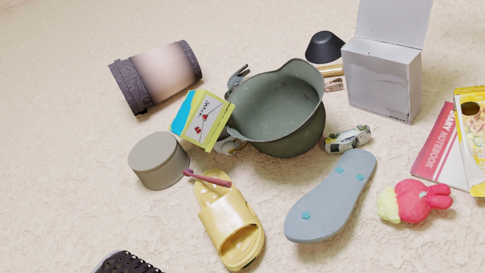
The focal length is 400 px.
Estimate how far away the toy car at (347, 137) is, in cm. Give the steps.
Endpoints: (324, 147), (371, 132)
Real size ~ 10.5 cm
Size in pixels = sqrt((371 - 324)**2 + (147 - 132)**2) = 49 px
Depth = focal length * real size / size in pixels = 400 * 10.5 / 49 = 85.7 cm
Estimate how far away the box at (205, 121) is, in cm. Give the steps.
Endpoints: (214, 94), (189, 142)
Real size ~ 12.5 cm
Size in pixels = sqrt((214 - 189)**2 + (142 - 94)**2) = 54 px
Depth = focal length * real size / size in pixels = 400 * 12.5 / 54 = 92.6 cm
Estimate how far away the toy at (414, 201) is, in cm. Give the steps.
Endpoints: (376, 201), (452, 201)
Real size ~ 13.6 cm
Size in pixels = 452 - 376 = 76 px
Depth = focal length * real size / size in pixels = 400 * 13.6 / 76 = 71.6 cm
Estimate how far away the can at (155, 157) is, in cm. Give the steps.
Endpoints: (141, 139), (175, 183)
Real size ~ 13.6 cm
Size in pixels = sqrt((175 - 141)**2 + (183 - 139)**2) = 56 px
Depth = focal length * real size / size in pixels = 400 * 13.6 / 56 = 97.1 cm
